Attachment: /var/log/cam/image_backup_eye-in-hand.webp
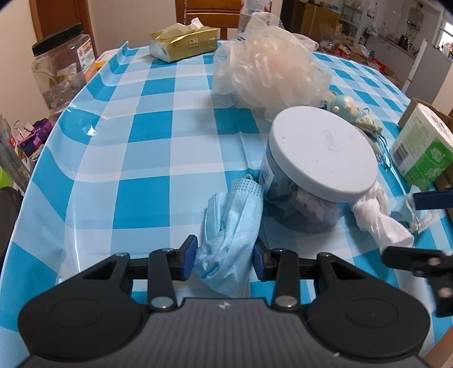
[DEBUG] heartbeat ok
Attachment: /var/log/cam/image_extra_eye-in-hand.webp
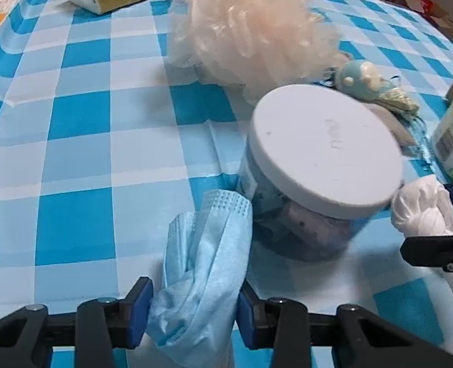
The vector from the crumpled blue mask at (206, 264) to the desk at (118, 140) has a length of 16.0 centimeters.
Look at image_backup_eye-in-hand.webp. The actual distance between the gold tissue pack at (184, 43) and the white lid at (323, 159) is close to 38.9 centimeters.
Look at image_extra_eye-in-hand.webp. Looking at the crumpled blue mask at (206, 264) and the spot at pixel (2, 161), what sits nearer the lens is the crumpled blue mask at (206, 264).
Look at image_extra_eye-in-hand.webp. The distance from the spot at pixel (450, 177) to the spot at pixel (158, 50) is 34.8 centimeters.
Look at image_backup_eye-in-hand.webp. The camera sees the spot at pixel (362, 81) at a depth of 43.2 centimeters.
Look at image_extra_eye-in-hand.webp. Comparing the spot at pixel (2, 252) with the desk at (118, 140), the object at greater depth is the desk at (118, 140).
